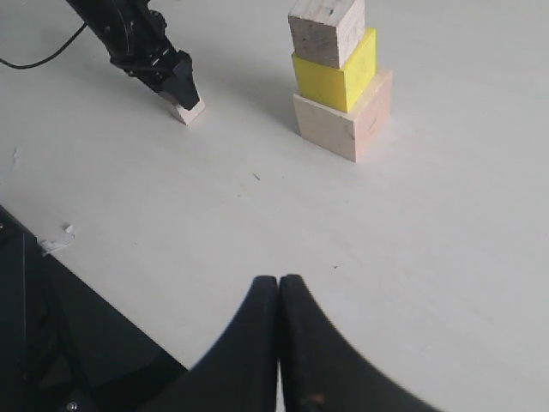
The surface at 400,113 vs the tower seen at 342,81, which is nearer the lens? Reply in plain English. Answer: The tower seen at 342,81 is nearer the lens.
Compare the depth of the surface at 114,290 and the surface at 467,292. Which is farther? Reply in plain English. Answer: That would be the surface at 114,290.
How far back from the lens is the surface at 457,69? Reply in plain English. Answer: Looks like 53.5 centimeters.
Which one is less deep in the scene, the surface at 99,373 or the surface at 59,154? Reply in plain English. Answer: The surface at 99,373, by the look of it.
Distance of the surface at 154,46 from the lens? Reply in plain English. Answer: Close to 47.7 centimeters.
